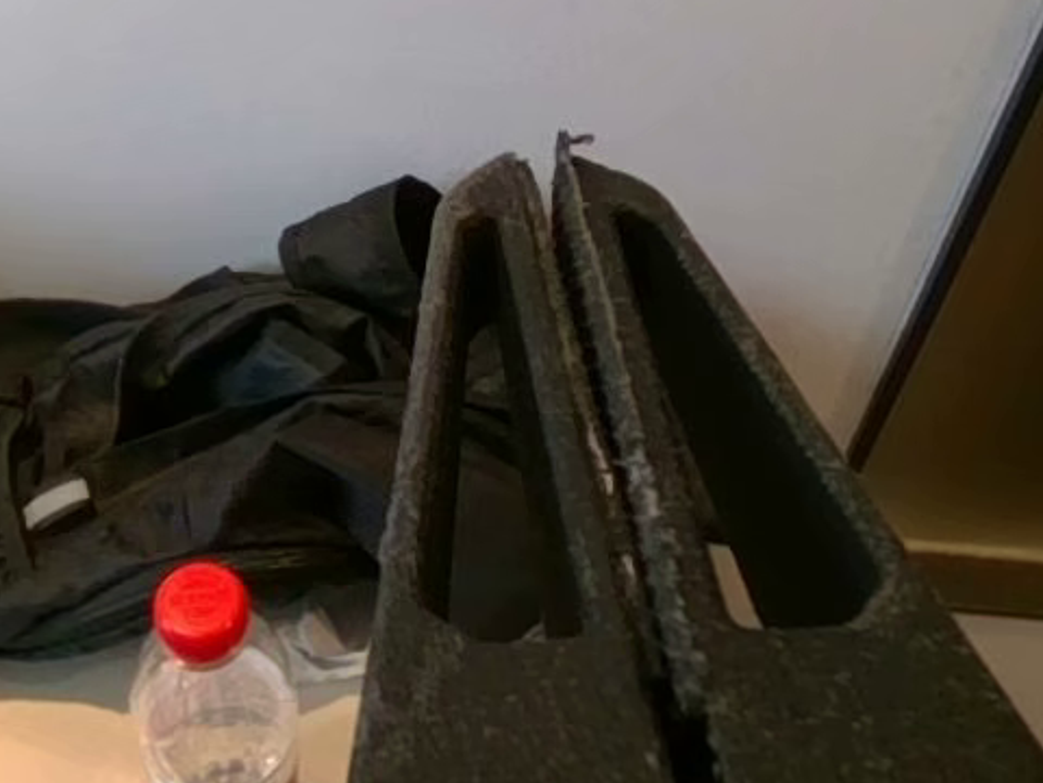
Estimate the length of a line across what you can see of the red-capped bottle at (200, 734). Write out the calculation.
True size ≈ 6.1 cm
Endpoints: (140, 746), (298, 715)
Size in pixels = √((298 − 140)² + (746 − 715)²) = 161 px
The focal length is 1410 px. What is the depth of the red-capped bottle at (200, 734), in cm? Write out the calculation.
Distance = focal length × true size / size in pixels = 1410 × 6.1 / 161 = 53.4 cm
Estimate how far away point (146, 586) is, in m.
0.628
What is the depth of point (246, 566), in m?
0.621
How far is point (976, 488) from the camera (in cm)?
94.8
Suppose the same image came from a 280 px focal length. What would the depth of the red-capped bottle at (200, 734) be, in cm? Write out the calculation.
Distance = focal length × true size / size in pixels = 280 × 6.1 / 161 = 10.6 cm
